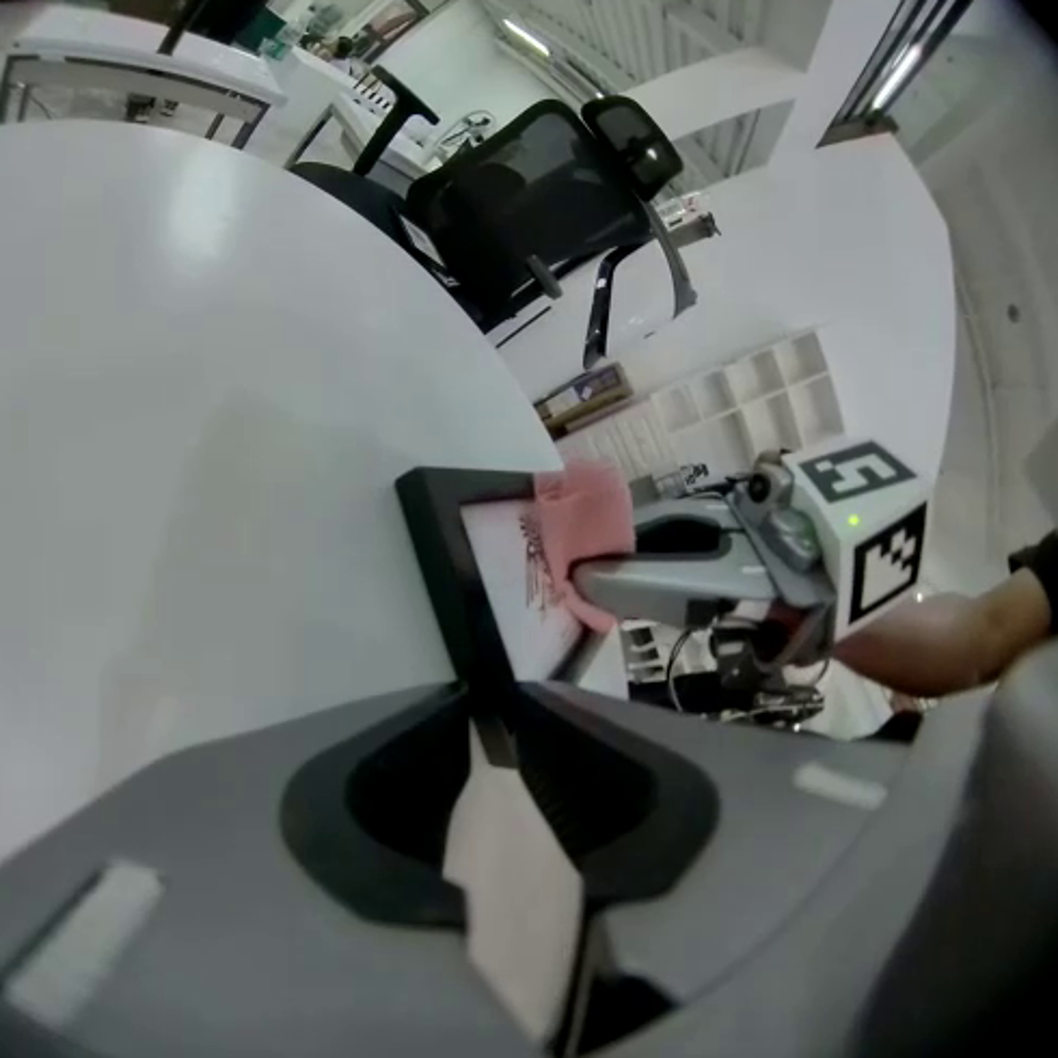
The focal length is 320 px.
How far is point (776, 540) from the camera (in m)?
0.139
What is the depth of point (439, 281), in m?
0.709
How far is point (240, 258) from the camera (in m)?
0.087
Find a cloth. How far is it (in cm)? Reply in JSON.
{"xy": [586, 502], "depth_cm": 15.8}
